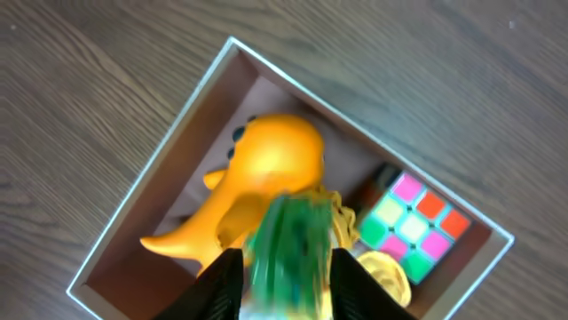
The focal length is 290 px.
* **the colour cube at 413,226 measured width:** 5.6 centimeters
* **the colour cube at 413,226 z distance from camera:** 18.9 centimeters
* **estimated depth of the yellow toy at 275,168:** 19.4 centimeters
